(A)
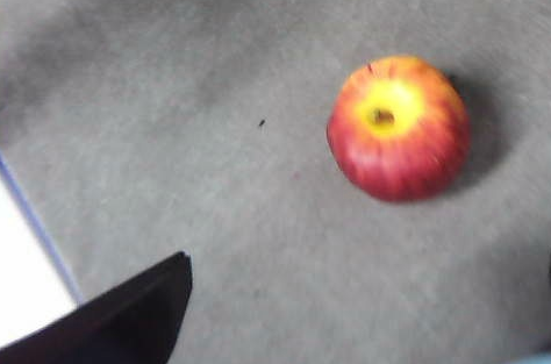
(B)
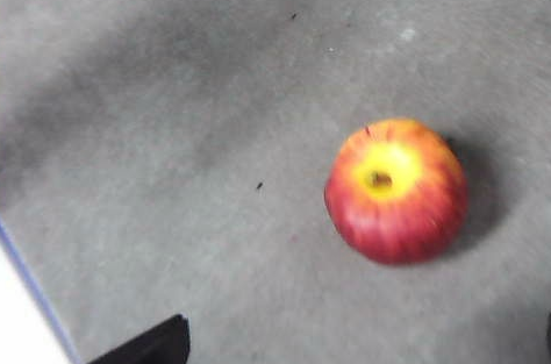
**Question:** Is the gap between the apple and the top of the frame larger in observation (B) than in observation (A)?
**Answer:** yes

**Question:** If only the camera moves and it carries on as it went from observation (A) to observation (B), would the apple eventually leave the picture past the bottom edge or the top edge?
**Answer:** the bottom edge

